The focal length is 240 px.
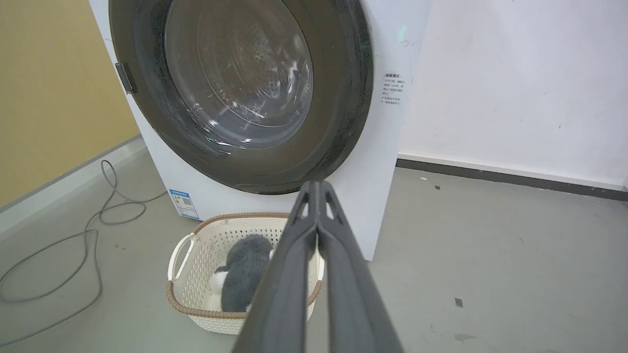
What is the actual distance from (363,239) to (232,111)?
0.429 m

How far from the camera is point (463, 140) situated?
87.9 centimetres

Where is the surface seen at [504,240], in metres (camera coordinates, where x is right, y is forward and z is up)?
(0.584, 0.715, -0.203)

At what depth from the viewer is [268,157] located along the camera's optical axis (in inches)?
19.35

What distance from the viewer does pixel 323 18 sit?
0.311m

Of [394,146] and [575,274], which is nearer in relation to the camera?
[394,146]

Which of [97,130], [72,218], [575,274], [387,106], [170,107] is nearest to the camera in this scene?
[387,106]

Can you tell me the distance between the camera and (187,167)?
2.015 ft

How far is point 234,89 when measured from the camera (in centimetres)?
50.3

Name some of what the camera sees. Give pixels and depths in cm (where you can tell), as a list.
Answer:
- white washing machine (378, 162): 45.2 cm
- cream perforated basket (196, 304)

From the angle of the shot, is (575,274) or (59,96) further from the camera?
(59,96)

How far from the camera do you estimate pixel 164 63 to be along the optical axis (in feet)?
1.513

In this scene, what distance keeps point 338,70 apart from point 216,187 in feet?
1.459

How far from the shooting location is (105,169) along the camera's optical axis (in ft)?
3.353

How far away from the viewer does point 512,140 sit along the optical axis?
0.837 m

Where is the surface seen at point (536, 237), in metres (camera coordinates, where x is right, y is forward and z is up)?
(0.696, 0.722, -0.196)

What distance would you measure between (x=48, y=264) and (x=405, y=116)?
1022mm

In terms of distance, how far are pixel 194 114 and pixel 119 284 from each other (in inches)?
19.50
